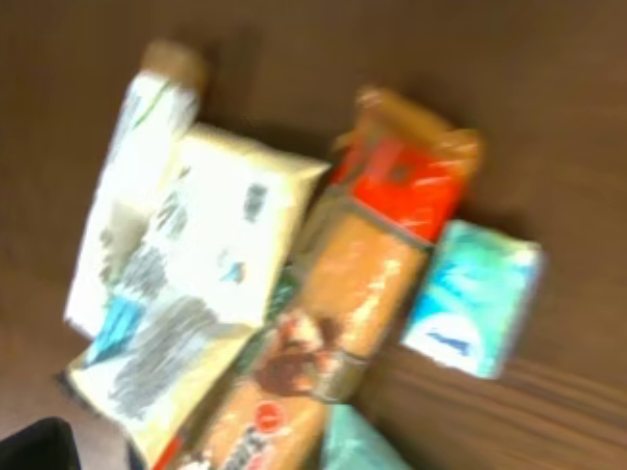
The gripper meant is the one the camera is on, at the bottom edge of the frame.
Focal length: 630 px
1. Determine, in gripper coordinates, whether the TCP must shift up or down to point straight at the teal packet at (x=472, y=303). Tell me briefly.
The gripper should go down.
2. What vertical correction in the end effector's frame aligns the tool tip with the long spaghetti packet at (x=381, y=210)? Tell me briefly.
You'd move 7 centimeters down.
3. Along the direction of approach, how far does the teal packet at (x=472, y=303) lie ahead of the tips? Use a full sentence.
In the gripper's forward direction, the gap from the tips to the teal packet at (x=472, y=303) measures 21 centimeters.
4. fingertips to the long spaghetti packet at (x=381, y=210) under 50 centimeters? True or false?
true
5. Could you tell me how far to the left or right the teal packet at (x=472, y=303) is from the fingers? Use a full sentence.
The side-to-side move that centers the gripper on the teal packet at (x=472, y=303) is 5 centimeters right.
